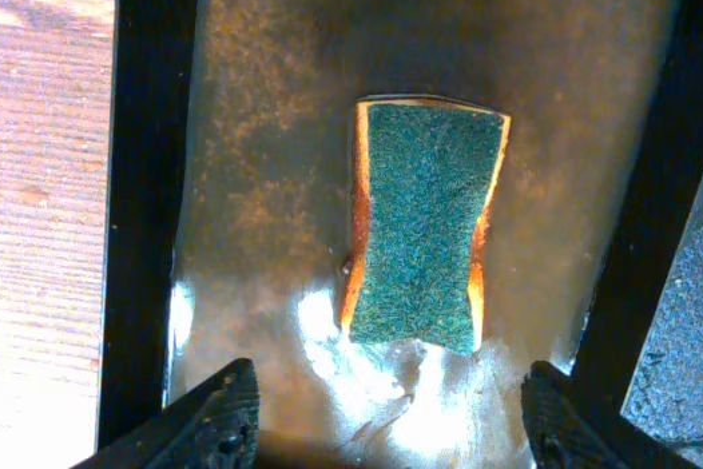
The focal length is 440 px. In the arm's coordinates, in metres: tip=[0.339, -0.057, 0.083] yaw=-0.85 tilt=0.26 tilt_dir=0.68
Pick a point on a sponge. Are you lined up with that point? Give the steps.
Sponge: pixel (431, 140)
Going straight down, the gripper lands at: (386, 291)
Gap right in the picture: about 0.014 m
Gap up in the picture: about 0.052 m
Picture right, in the arm's axes = (cos(yaw), sin(yaw)) = (cos(-0.85), sin(-0.85)) = (0.660, -0.751)
Picture up, in the arm's axes = (-sin(yaw), cos(yaw)) = (0.751, 0.660)
Move = gap right * picture right + gap up * picture up = 0.014 * (0.660, -0.751) + 0.052 * (0.751, 0.660) = (0.048, 0.024) m
Goal = tip + move = (0.339, -0.057) + (0.048, 0.024) = (0.387, -0.033) m
Distance to move = sqrt(0.048^2 + 0.024^2) = 0.054 m
Lined up (within 0.02 m)? 0.054 >= 0.02, so no
